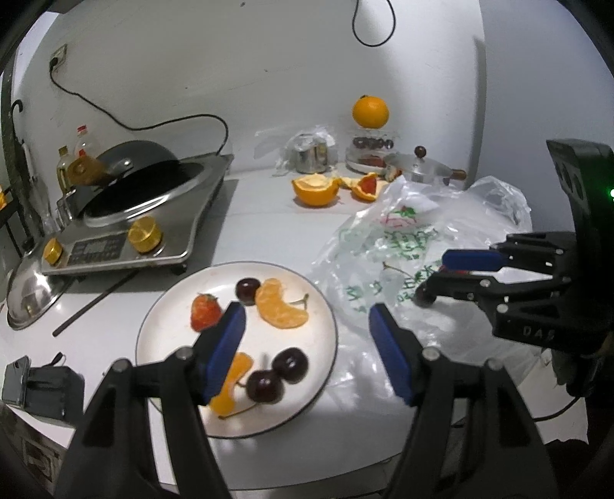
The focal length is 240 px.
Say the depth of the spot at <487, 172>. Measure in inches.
approximately 21.5 in

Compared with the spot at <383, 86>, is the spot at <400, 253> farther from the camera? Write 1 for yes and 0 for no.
0

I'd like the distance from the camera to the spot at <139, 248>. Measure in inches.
approximately 8.4 in

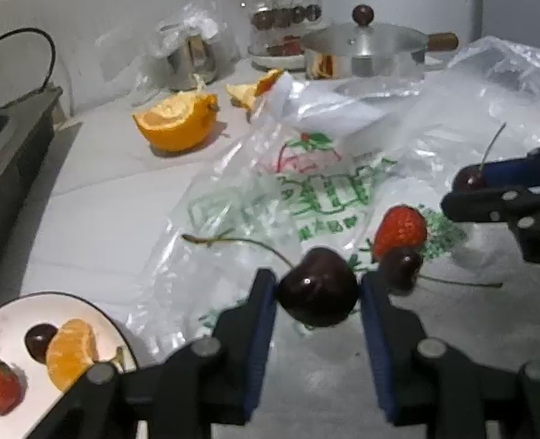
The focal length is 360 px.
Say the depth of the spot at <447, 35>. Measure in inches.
approximately 16.0 in

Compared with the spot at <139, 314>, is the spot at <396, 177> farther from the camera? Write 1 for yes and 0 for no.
1

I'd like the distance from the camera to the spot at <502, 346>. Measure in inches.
approximately 6.2 in

